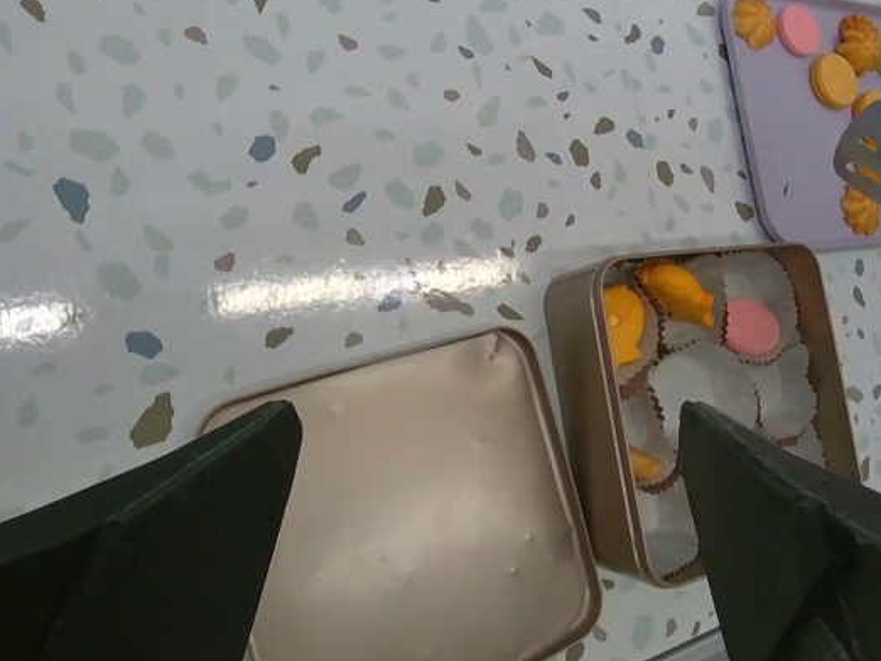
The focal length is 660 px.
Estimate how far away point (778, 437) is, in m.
0.443
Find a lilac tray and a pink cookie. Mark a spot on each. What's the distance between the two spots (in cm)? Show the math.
Lilac tray: pixel (790, 134), depth ≈ 52.9 cm
Pink cookie: pixel (799, 29), depth ≈ 54.6 cm
Gap across the image ≈ 9.3 cm
Depth gap = 54.6 − 52.9 = 1.7 cm
Straight-line distance = √(gap across the image² + depth gap²) = √(9.3² + 1.7²) = 9.5 cm
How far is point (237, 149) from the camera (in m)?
0.334
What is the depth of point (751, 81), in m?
0.518
